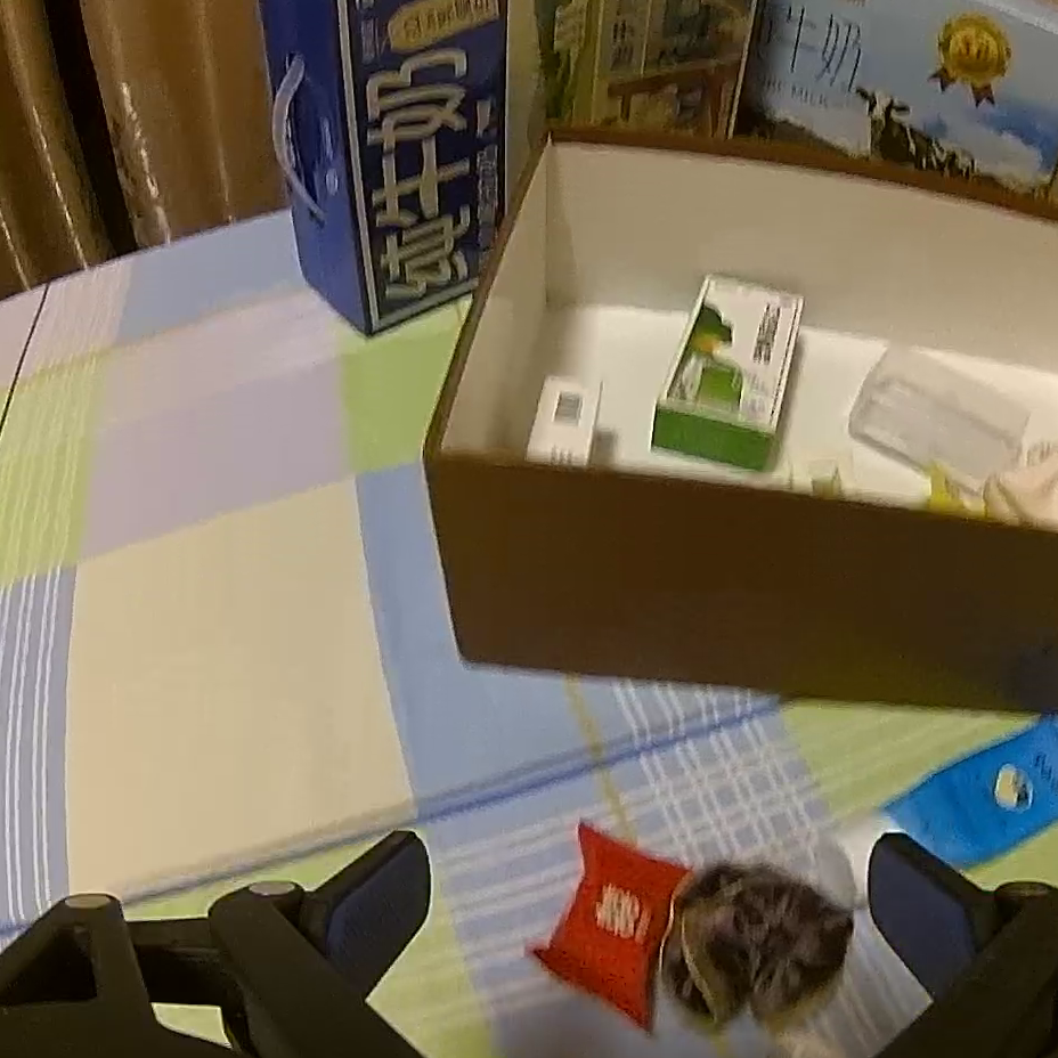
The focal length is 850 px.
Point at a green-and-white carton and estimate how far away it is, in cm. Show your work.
Location: (730, 371)
Edge pixels: (677, 360), (785, 385)
Size in pixels = sqrt((785 - 677)^2 + (385 - 360)^2) = 111 px
Physical size ≈ 5.3 cm
Depth = focal length * physical size / size in pixels = 850 * 5.3 / 111 = 40.6 cm
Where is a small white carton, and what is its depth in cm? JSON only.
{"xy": [566, 417], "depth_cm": 35.5}
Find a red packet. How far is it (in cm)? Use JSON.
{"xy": [612, 924], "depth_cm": 26.0}
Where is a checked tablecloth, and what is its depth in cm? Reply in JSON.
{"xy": [214, 599], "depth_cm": 33.8}
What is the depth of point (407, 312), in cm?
44.2
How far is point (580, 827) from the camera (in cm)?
28.9
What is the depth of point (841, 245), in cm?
41.5
